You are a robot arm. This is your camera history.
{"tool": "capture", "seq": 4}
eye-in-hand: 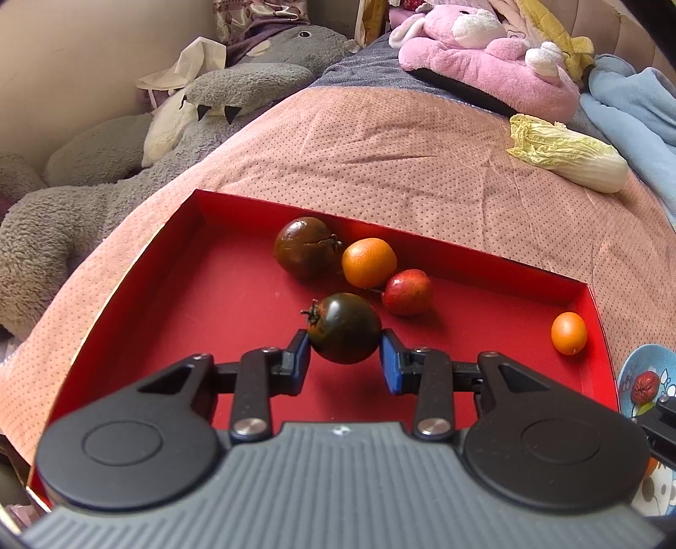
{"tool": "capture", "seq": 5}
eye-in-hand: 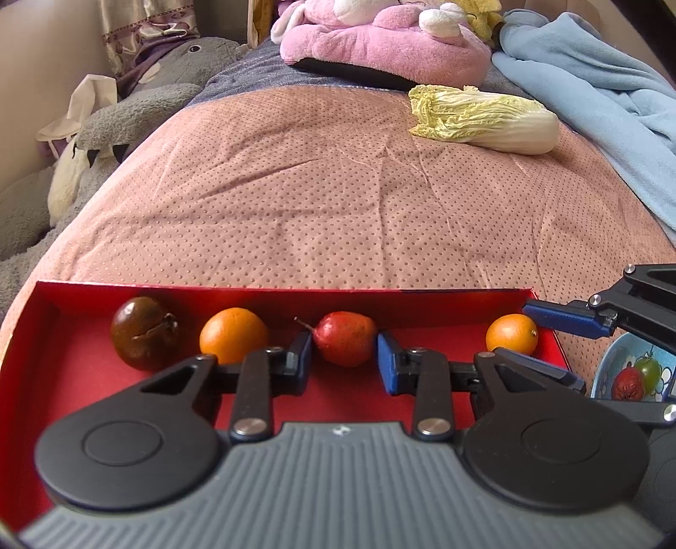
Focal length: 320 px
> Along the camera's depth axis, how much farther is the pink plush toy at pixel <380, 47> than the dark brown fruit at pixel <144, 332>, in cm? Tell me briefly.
Looks like 25.2cm.
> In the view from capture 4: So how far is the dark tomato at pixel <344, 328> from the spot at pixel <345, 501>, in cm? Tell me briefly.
Straight line: 9.9cm.
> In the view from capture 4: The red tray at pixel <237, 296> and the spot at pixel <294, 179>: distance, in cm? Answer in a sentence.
That's roughly 13.6cm.
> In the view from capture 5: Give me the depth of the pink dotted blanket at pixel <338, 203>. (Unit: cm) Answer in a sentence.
The depth is 25.5cm.
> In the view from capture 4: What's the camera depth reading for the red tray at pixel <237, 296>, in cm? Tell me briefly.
About 19.7cm from the camera.
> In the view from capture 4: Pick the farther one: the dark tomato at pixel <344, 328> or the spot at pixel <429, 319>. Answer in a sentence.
The spot at pixel <429, 319> is the more distant one.
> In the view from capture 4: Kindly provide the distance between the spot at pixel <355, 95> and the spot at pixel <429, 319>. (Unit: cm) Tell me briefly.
35.8cm or so.
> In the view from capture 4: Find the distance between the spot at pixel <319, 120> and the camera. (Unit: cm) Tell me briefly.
Close to 35.1cm.
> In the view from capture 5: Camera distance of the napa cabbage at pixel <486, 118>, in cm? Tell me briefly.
About 32.1cm.
